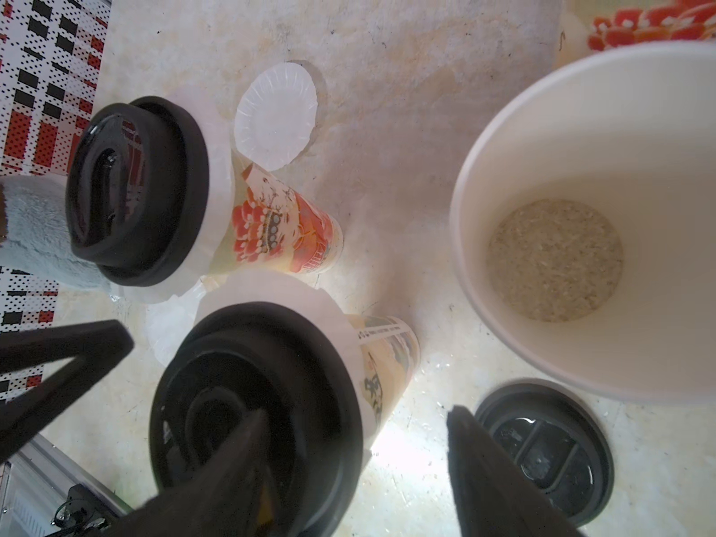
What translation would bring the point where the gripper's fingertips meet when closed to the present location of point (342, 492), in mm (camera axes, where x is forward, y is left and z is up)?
(2, 5, -18)

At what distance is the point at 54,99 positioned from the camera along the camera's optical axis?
0.509 m

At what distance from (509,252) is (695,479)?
17.9cm

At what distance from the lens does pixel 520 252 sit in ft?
0.613

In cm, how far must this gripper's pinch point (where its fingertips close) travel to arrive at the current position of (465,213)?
7.6

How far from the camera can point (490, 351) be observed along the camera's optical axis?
9.63 inches

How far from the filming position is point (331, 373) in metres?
0.102

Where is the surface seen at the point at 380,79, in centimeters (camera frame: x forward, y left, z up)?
(30.1, -2.3, 17.8)

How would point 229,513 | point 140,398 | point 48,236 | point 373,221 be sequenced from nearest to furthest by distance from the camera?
point 229,513, point 373,221, point 48,236, point 140,398

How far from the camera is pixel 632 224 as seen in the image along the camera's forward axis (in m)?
0.150

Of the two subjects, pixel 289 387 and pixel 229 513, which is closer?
pixel 229 513

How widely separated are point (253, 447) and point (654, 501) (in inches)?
10.66

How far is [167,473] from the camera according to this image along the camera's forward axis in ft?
0.353

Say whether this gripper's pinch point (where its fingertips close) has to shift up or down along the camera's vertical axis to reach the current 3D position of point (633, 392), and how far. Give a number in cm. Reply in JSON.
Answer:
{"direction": "up", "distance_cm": 2.0}

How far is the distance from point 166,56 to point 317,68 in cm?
27.8

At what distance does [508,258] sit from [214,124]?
0.180 meters

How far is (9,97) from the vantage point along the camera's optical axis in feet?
1.517

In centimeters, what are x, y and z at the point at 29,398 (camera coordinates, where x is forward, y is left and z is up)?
(10.5, 11.6, -4.3)

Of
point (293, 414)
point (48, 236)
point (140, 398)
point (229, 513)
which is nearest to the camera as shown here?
point (229, 513)

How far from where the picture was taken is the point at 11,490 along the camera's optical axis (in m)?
0.505

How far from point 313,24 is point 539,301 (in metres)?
0.358

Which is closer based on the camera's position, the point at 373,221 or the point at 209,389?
the point at 209,389

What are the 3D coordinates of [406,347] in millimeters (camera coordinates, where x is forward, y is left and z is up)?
(228, -36, -55)

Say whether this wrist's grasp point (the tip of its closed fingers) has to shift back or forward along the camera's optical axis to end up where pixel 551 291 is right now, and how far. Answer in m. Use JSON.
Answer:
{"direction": "forward", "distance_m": 0.083}

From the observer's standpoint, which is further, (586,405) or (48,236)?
(48,236)

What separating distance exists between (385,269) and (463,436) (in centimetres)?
20.6

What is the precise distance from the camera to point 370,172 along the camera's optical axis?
298 millimetres
